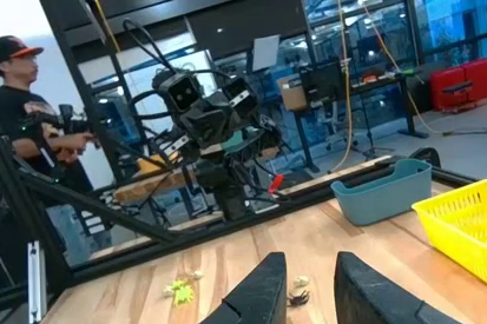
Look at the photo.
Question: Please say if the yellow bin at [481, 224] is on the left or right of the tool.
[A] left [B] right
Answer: [B]

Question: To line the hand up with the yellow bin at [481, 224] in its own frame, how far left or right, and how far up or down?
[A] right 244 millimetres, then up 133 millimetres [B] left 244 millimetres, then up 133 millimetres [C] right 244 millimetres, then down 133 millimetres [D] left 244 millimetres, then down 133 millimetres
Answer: [C]

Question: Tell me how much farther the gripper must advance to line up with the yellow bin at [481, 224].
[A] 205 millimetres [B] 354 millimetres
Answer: [B]

